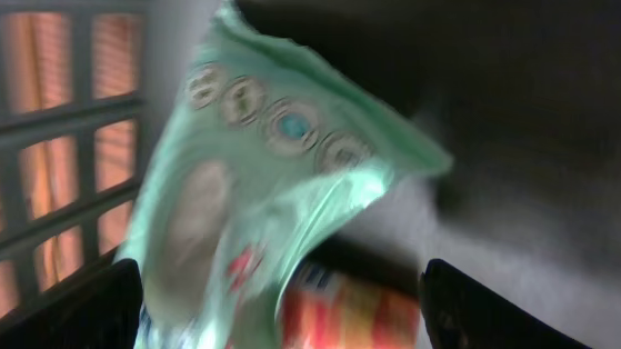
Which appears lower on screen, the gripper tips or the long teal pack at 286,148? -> the gripper tips
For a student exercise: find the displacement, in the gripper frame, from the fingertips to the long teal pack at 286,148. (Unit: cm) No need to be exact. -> 0 cm right, then 4 cm up, then 1 cm forward
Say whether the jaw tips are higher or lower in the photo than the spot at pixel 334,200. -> lower
